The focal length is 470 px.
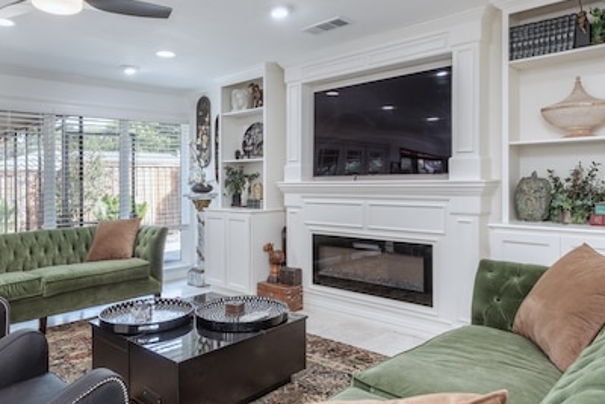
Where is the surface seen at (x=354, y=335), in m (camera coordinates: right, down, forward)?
(0.40, 1.04, 3.78)

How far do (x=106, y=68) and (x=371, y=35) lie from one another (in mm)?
2731

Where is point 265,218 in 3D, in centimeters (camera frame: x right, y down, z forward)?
(-39, 17, 483)

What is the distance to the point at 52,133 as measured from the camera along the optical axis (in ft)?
16.2

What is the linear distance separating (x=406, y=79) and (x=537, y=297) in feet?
7.60

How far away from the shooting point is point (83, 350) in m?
3.29

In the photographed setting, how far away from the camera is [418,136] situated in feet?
12.8

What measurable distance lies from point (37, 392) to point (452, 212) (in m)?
2.95

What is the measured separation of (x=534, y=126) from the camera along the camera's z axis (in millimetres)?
3496

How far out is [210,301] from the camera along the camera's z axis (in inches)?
116

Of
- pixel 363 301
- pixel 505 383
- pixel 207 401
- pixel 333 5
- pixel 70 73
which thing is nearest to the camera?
pixel 505 383

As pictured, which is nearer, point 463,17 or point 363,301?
point 463,17

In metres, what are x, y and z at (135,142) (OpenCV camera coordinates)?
(-2.05, -0.72, 5.66)

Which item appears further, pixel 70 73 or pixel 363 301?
pixel 70 73

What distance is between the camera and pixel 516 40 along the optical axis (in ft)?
10.9

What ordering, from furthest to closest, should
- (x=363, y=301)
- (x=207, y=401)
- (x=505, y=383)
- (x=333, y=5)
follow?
(x=363, y=301) → (x=333, y=5) → (x=207, y=401) → (x=505, y=383)

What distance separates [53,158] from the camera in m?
4.96

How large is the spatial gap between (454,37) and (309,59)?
140cm

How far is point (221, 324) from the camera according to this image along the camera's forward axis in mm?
2516

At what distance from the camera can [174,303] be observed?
9.44ft

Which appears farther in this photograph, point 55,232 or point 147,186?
point 147,186

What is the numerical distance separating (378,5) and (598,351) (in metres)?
2.70

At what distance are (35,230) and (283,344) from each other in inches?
122
